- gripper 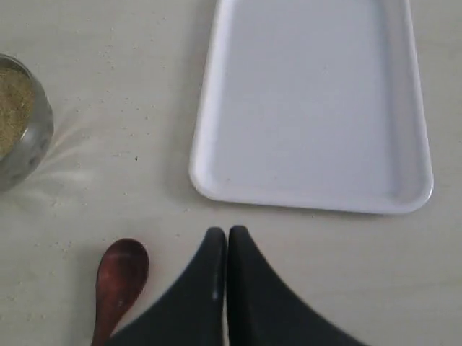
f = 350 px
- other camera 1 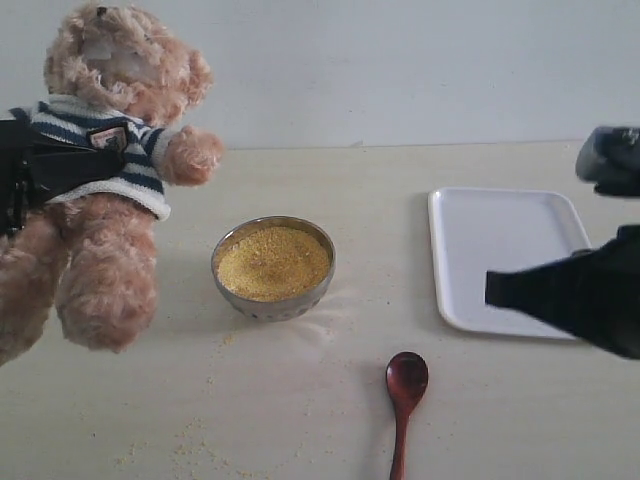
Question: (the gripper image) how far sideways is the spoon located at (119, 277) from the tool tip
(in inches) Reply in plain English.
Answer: Just about 3.2 inches left.

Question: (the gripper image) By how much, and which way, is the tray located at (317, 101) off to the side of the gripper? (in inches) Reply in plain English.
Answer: Something like 3.6 inches right.

